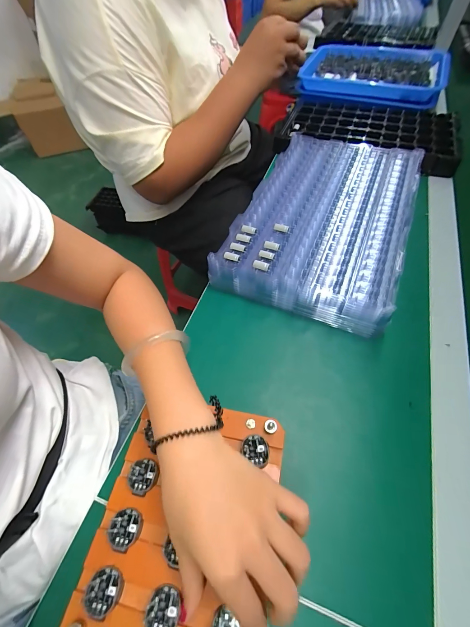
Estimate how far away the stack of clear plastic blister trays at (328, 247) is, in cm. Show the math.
Edge pixels: (366, 143), (331, 326)
Actual size ≈ 29.5 cm
Apparent size = √((366 − 331)² + (326 − 143)²) = 186 px
Focal length ≈ 280 px
Distance = focal length × actual size ÷ apparent size = 280 × 29.5 ÷ 186 = 44.4 cm
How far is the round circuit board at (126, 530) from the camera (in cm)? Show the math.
Edge pixels: (125, 508), (124, 552)
Actual size ≈ 3.8 cm
Apparent size = √((125 − 124)² + (552 − 508)²) = 44 px
Distance = focal length × actual size ÷ apparent size = 280 × 3.8 ÷ 44 = 24.2 cm
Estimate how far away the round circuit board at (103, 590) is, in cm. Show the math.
Edge pixels: (112, 567), (94, 620)
Actual size ≈ 4.4 cm
Apparent size = √((112 − 94)² + (620 − 567)²) = 56 px
Distance = focal length × actual size ÷ apparent size = 280 × 4.4 ÷ 56 = 22.0 cm
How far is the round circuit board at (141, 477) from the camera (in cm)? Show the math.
Edge pixels: (143, 459), (143, 496)
Actual size ≈ 3.5 cm
Apparent size = 496 − 459 = 37 px
Distance = focal length × actual size ÷ apparent size = 280 × 3.5 ÷ 37 = 26.5 cm
